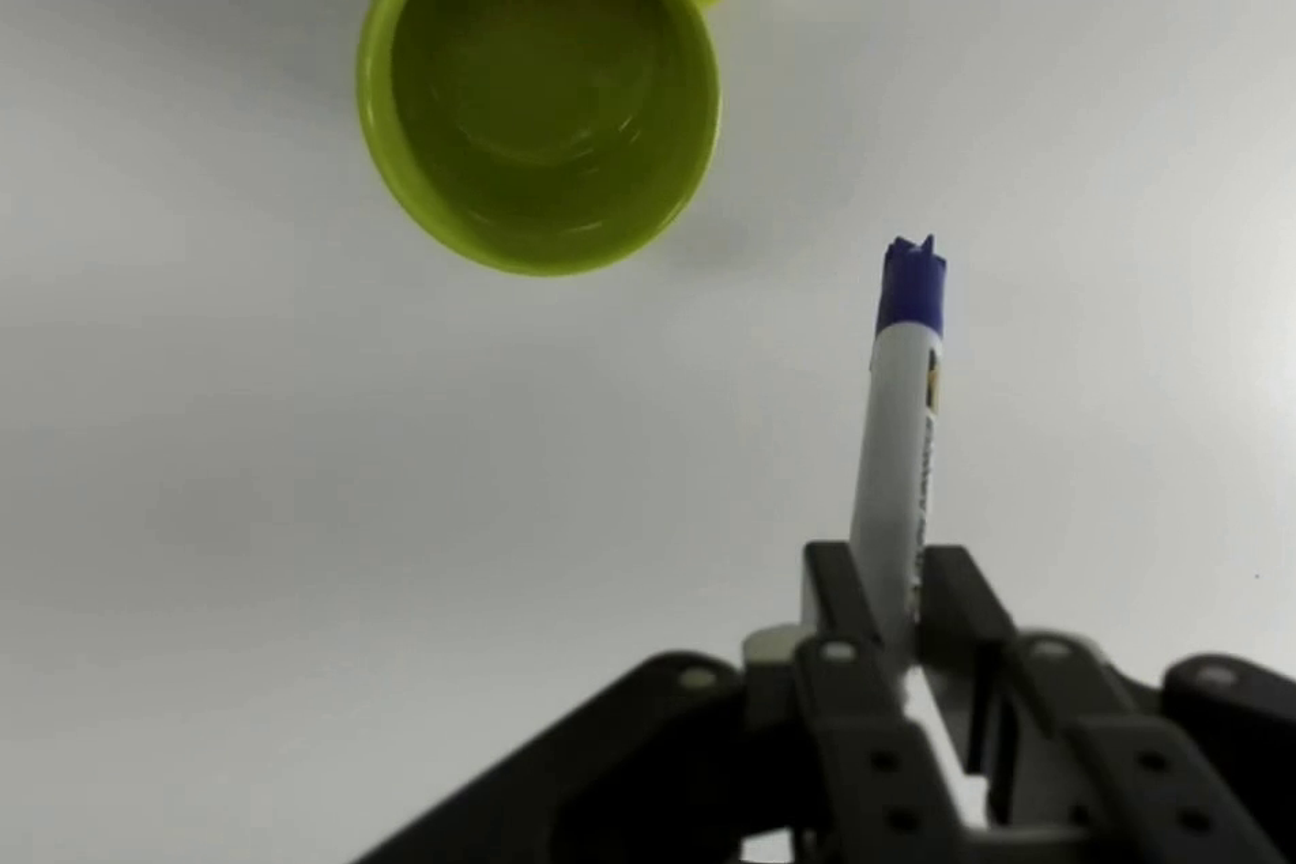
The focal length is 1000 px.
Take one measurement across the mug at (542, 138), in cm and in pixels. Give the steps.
Physical size ~ 8.2 cm
Edge pixels: (364, 138), (716, 138)
Apparent size = 716 - 364 = 352 px
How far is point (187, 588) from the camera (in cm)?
39.5
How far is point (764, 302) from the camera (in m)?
0.37
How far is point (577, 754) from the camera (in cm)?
10.6
